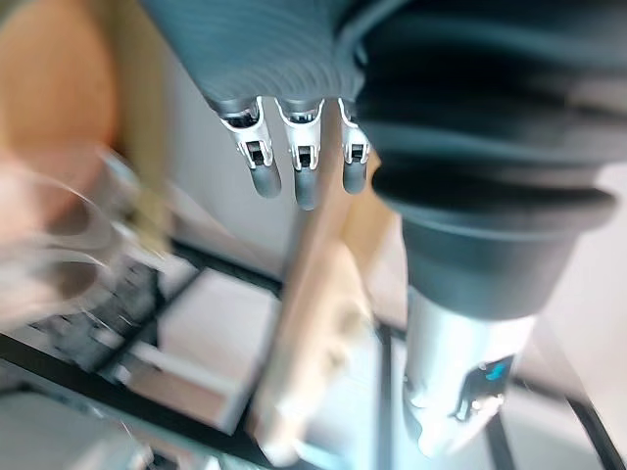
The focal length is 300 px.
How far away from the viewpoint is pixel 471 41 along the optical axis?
0.043 m

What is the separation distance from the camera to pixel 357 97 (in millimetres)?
61

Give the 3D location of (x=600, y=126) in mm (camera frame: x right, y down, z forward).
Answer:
(43, -18, 45)

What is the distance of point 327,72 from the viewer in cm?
6.0

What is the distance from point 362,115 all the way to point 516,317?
0.181 ft

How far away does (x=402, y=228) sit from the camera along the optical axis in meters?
0.075

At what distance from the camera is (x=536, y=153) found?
4.9cm

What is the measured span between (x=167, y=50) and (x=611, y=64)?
1.405 ft

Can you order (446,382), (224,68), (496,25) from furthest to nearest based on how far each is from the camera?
(446,382) → (224,68) → (496,25)

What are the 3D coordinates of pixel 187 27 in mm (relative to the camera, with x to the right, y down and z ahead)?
(-25, -41, 56)

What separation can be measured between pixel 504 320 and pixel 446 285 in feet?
0.045

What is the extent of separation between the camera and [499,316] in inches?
2.54

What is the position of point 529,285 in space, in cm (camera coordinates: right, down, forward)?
(4.2, 0.9, 6.0)

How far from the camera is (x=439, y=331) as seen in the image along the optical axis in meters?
0.078

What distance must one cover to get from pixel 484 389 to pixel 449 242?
0.051 meters

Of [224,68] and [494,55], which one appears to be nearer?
[494,55]

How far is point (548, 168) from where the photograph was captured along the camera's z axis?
0.050 m

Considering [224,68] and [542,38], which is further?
[224,68]

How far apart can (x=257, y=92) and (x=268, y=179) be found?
0.304 ft

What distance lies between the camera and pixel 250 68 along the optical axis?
0.206ft

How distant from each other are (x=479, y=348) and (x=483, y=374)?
0.51 inches

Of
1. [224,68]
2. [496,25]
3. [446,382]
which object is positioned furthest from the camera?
[446,382]
